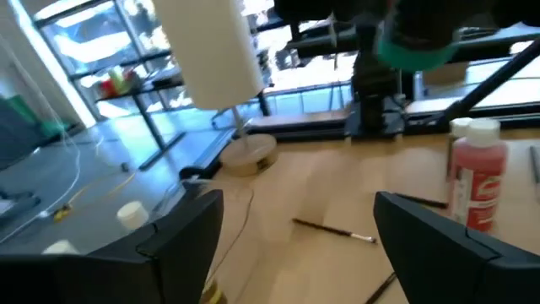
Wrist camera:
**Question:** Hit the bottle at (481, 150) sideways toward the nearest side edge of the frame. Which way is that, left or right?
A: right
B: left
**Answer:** A: right

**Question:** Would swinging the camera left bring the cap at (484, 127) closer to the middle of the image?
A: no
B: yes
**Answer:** A: no

